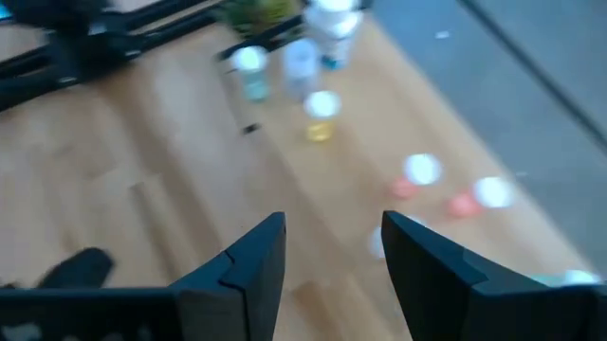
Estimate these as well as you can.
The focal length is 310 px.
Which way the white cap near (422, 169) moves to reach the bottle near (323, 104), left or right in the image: left.
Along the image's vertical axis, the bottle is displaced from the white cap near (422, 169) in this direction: up.
